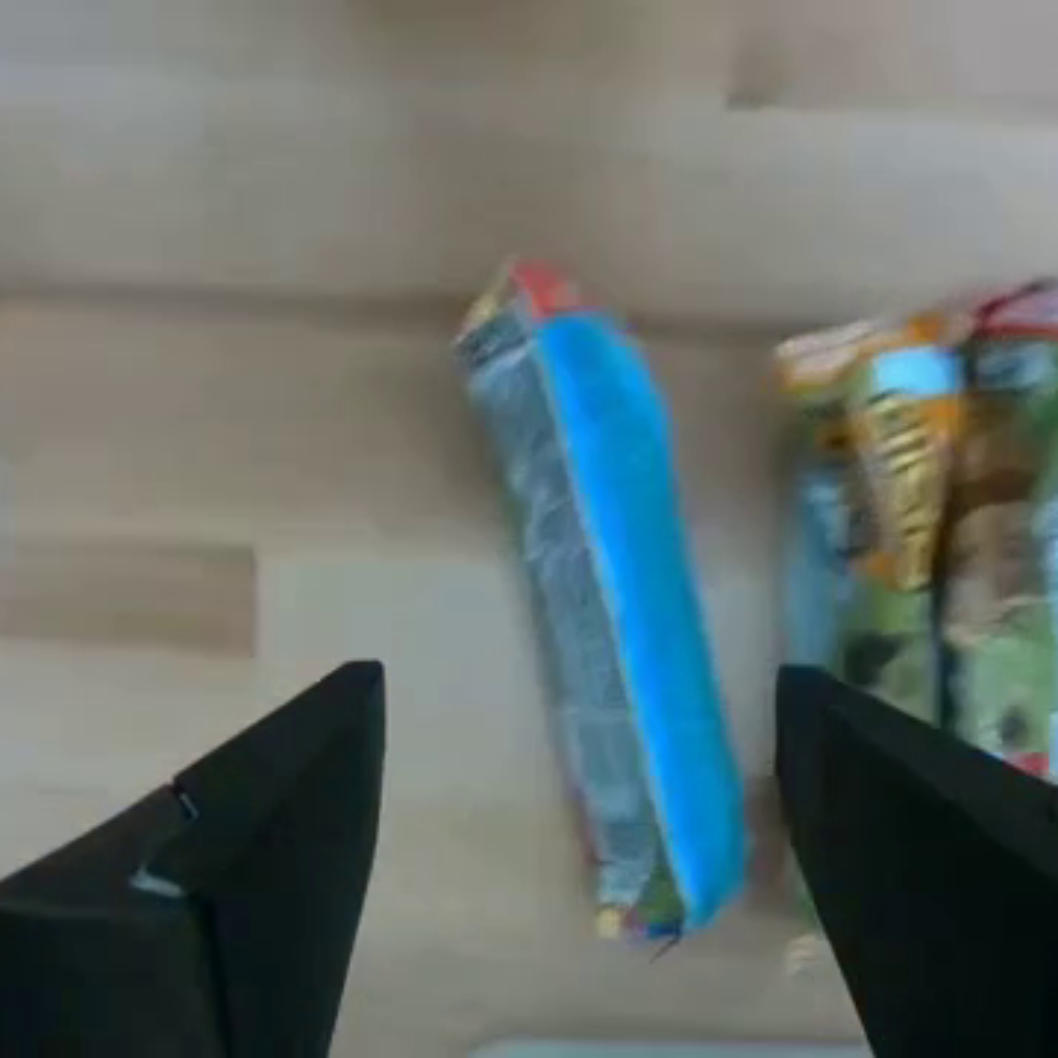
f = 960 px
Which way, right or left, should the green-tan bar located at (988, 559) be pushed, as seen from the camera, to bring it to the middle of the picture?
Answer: left
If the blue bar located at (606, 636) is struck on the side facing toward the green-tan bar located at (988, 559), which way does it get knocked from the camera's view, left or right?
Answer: left
